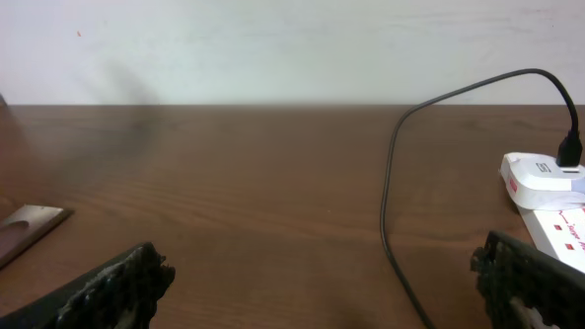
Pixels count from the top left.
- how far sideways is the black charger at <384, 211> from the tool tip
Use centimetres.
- I need to move sideways to line up with the black charger at <384, 211>, and the move is 7.5 cm right.
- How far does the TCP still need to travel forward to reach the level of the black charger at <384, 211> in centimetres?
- In the pointing direction, the distance still to close between the jaws and the black charger at <384, 211> is 21.5 cm.
